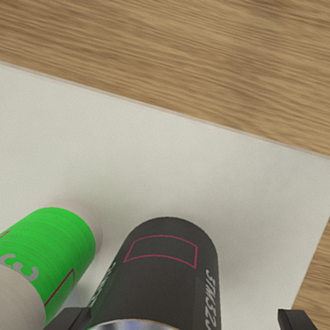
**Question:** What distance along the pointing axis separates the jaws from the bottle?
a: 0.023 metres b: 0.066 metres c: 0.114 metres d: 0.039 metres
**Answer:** d: 0.039 metres

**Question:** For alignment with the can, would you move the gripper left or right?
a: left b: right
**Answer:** a: left

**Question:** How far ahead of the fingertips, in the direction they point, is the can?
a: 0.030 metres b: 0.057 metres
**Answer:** a: 0.030 metres

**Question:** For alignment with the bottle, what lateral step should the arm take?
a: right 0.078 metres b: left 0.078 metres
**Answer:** b: left 0.078 metres

